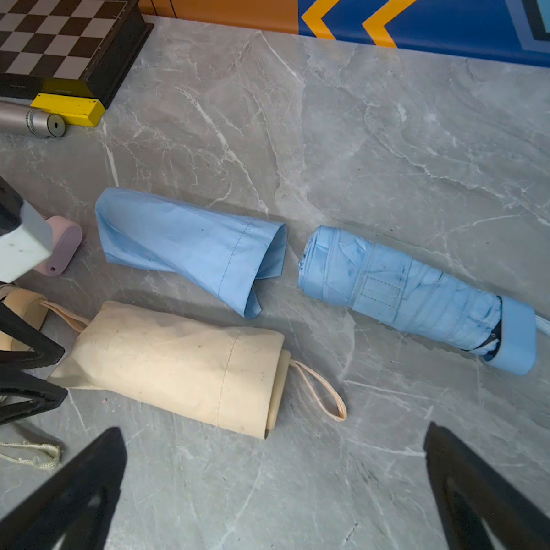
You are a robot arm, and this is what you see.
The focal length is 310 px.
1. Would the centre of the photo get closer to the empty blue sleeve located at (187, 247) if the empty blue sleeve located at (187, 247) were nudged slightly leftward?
No
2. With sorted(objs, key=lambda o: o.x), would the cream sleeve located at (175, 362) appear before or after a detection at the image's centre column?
Before
